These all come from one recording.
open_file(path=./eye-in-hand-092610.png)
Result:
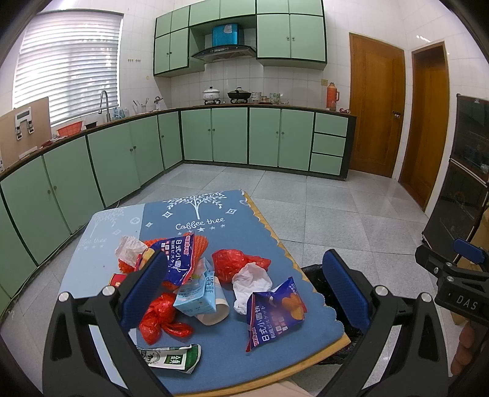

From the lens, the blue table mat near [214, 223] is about 48.7 centimeters away.
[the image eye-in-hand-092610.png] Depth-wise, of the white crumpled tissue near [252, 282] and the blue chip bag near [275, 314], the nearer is the blue chip bag.
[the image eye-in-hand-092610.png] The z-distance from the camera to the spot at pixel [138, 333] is 20.9 centimeters.
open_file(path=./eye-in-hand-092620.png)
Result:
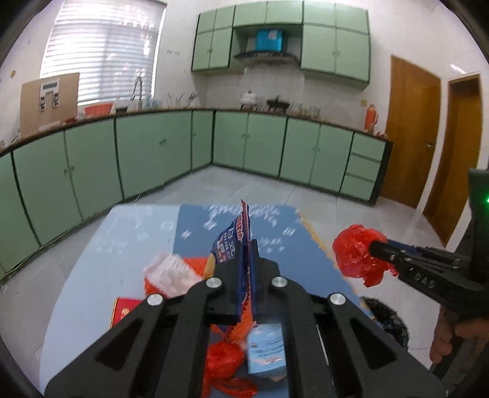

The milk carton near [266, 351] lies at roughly 14.5 centimeters from the camera.
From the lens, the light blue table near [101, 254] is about 29.8 centimeters away.
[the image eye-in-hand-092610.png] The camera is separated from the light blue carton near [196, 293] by 23.0 centimeters.
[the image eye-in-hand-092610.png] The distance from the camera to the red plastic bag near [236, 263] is 31.1 centimeters.
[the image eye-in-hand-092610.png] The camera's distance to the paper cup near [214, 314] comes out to 23.8 centimeters.
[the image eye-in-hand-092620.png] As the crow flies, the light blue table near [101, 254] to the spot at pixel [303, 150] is 198.4 centimeters.
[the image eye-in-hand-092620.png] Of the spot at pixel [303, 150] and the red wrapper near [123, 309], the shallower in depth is the red wrapper near [123, 309].
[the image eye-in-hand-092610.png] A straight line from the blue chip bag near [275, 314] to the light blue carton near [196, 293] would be 12.2 centimeters long.
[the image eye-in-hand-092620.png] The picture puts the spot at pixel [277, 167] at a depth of 213.6 centimeters.
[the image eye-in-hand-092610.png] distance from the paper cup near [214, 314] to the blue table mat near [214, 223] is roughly 27.5 centimeters
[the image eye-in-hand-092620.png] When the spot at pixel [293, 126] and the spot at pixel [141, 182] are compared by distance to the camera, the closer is the spot at pixel [141, 182].
